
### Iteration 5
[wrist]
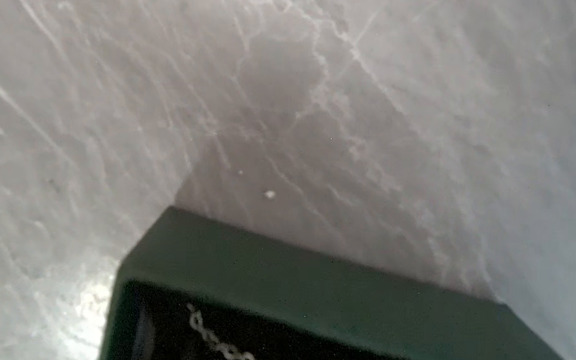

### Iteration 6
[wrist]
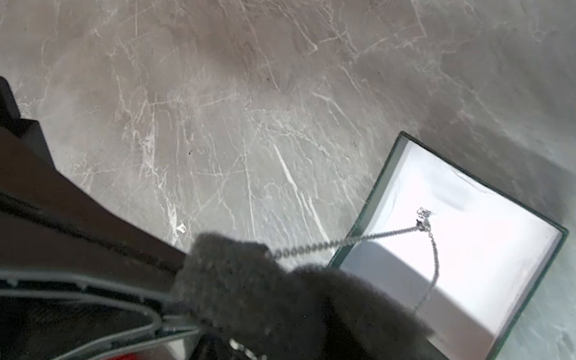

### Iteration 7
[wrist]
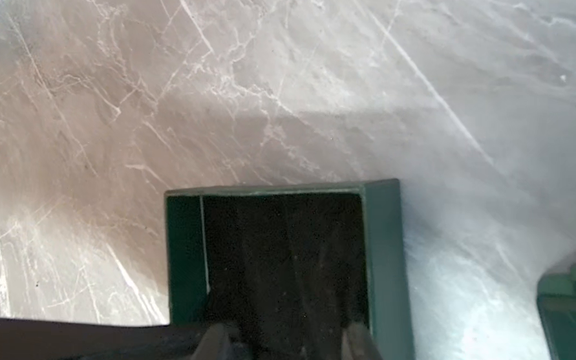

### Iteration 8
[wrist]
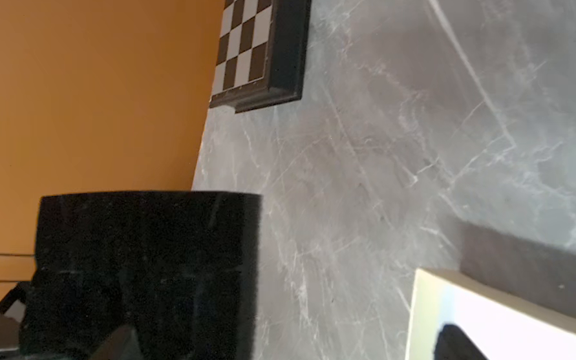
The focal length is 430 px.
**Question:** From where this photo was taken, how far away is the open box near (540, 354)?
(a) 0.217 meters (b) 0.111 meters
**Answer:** (a)

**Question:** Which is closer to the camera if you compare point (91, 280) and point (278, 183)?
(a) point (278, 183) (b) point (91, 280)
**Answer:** (b)

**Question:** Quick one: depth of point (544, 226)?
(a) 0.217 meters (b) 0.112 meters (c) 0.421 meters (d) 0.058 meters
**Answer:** (a)

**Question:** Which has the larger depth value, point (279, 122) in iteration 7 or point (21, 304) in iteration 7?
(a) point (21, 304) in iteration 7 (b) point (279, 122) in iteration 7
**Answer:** (a)

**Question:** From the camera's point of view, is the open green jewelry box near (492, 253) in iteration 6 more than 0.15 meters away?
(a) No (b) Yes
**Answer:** (b)

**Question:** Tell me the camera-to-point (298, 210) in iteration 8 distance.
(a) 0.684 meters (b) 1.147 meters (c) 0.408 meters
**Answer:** (c)

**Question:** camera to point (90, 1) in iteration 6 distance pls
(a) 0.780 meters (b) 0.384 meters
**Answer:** (b)

